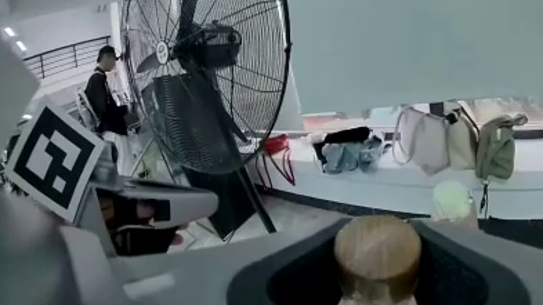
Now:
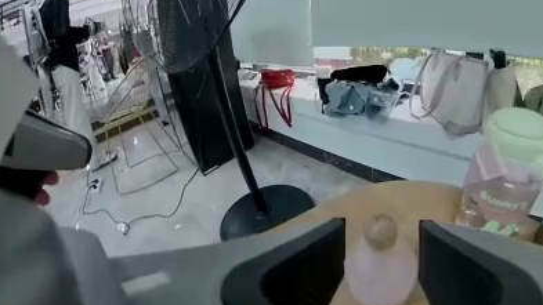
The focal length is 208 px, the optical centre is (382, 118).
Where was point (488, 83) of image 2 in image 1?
[447, 134]
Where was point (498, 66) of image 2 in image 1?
[451, 122]
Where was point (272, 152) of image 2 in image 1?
[280, 208]
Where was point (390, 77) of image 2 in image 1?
[373, 135]
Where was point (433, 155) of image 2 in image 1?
[418, 190]
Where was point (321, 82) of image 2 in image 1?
[316, 145]
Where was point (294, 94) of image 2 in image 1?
[294, 157]
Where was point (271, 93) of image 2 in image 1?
[272, 158]
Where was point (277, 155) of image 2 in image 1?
[285, 210]
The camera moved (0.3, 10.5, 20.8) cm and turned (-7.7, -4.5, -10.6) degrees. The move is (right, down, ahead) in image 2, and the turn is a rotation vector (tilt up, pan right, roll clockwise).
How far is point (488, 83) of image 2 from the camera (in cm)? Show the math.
Match in image 1: (447, 134)
Lens distortion: too large to triangulate
Depth ~ 55.0 cm
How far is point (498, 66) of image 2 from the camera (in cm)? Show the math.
Match in image 1: (451, 122)
Lens distortion: too large to triangulate
Depth ~ 50.1 cm
